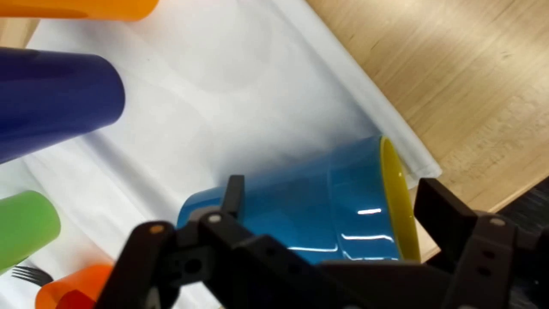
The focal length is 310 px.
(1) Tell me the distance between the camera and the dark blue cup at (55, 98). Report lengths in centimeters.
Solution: 21.6
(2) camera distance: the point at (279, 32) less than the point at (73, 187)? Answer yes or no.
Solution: yes
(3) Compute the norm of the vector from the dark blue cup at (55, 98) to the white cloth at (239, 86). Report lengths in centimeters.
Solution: 12.8
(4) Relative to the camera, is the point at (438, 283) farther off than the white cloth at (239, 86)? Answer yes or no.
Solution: no
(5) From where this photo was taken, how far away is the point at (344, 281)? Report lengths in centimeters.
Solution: 8.6
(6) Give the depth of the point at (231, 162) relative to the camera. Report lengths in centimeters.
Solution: 27.0
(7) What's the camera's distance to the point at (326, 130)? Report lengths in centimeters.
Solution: 23.5
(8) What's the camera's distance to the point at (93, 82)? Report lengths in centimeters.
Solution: 24.8
